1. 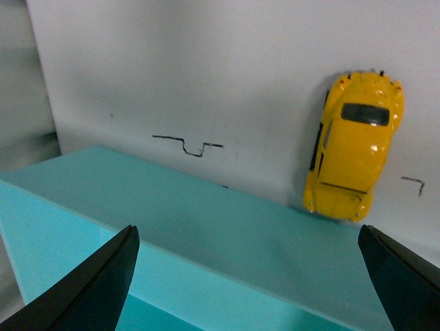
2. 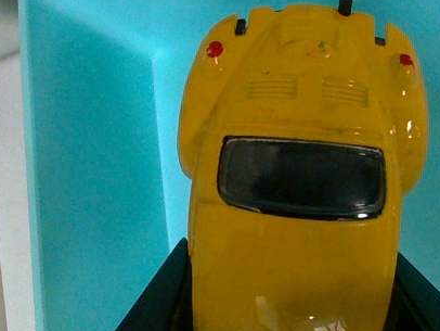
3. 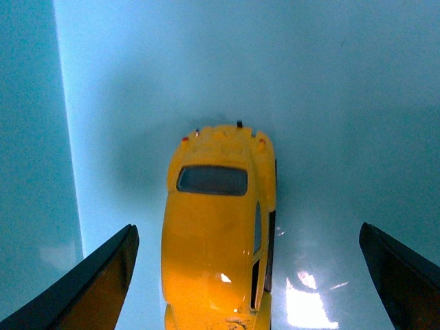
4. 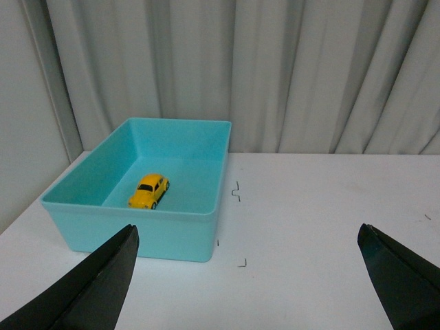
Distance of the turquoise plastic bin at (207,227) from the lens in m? 0.359
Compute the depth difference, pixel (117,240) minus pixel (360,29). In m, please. -0.428
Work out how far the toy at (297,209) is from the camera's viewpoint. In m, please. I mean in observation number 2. 0.070
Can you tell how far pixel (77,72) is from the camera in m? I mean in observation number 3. 0.157
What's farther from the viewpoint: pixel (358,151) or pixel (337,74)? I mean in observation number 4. pixel (358,151)
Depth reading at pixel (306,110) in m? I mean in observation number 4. 0.593
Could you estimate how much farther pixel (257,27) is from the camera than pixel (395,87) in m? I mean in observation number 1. 0.031
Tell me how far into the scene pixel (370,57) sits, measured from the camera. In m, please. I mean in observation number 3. 0.124
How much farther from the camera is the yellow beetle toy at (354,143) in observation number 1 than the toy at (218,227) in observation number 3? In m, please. 0.076
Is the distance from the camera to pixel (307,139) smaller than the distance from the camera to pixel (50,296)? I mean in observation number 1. no
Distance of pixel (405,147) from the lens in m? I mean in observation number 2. 0.076
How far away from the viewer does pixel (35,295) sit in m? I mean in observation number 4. 0.364
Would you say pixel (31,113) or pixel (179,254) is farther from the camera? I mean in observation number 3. pixel (31,113)
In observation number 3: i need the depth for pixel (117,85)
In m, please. 0.155
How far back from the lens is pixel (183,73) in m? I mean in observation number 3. 0.144
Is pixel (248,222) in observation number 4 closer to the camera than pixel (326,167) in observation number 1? no
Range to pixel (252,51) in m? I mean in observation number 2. 0.078
